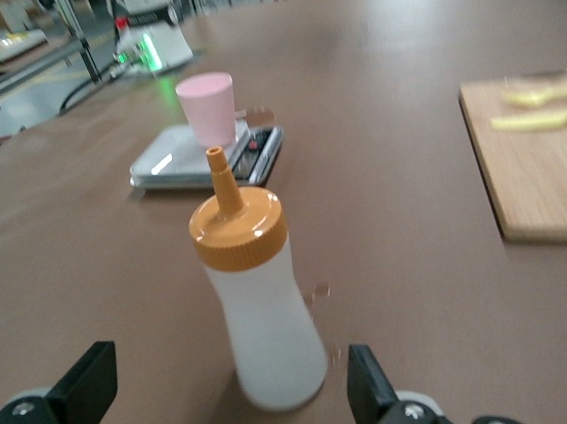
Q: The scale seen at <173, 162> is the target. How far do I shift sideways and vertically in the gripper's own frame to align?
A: Left 10.7 cm and up 7.7 cm
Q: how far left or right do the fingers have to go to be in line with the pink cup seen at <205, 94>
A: Left 5.6 cm
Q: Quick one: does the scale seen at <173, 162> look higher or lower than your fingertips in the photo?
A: Higher
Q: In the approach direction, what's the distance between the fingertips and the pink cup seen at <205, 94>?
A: 35.2 cm
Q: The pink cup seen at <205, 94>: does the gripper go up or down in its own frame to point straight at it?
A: Up
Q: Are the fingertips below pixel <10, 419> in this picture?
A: No
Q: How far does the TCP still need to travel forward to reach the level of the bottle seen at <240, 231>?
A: 4.6 cm
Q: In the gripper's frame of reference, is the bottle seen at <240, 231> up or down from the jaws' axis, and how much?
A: Up 4.3 cm
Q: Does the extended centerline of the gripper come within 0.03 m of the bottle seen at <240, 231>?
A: No
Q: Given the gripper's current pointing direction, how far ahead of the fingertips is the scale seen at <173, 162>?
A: 39.7 cm
